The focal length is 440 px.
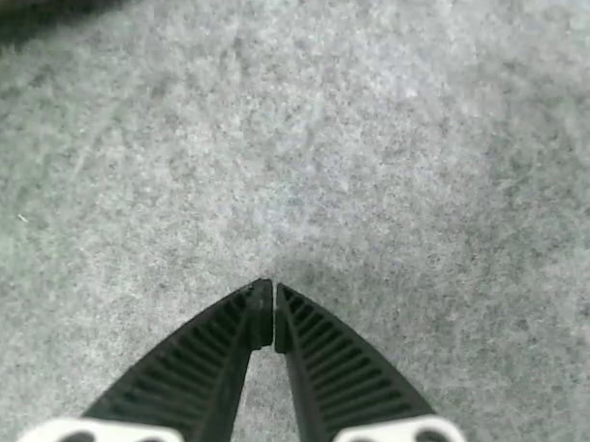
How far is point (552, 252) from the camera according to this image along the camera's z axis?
0.14m

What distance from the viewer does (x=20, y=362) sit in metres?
0.14

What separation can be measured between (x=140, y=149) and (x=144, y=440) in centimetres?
9.5

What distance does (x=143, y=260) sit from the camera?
138 millimetres

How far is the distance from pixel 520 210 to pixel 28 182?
0.512 feet

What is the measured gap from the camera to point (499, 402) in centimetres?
13.4

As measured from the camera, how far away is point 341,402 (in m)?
0.09

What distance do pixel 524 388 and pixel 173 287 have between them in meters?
0.11

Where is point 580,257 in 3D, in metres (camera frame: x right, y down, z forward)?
(0.091, 0.012, 0.137)

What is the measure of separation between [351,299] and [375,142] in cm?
5.1

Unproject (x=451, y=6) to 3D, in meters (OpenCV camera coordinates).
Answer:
(0.052, -0.071, 0.144)

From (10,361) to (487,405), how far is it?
0.15 metres

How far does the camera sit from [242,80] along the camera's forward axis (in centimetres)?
14.2

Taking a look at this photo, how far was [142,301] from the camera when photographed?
0.14 meters

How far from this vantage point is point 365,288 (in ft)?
0.45

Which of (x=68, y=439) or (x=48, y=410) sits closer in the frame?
(x=68, y=439)

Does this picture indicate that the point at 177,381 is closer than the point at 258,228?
Yes

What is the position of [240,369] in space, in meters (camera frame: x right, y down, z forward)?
(-0.013, 0.035, 0.103)

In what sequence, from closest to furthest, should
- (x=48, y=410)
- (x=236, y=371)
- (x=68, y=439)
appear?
(x=68, y=439) < (x=236, y=371) < (x=48, y=410)

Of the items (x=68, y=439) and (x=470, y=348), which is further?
(x=470, y=348)

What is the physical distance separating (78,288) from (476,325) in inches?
4.88

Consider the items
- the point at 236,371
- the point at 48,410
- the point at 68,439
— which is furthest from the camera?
the point at 48,410

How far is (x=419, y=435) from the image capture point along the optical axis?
0.07 meters
